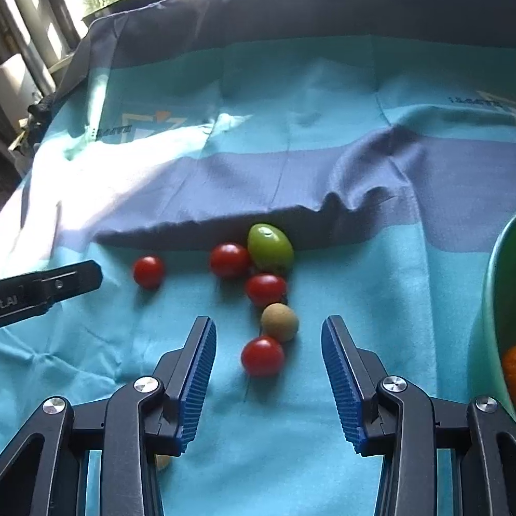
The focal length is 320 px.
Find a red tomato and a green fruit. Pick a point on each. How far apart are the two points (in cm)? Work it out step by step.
Red tomato: pixel (262, 355), depth: about 19.5 cm
Green fruit: pixel (269, 246), depth: about 24.5 cm
Difference across the image: about 6.9 cm
Depth difference = 24.5 - 19.5 = 5.0 cm
Straight-line distance = sqrt(difference across the image^2 + depth difference^2) = sqrt(6.9^2 + 5.0^2) = 8.5 cm
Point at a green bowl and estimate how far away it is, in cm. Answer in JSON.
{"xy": [492, 280], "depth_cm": 12.8}
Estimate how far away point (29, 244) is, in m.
0.351
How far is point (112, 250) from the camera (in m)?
0.291
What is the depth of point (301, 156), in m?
0.349
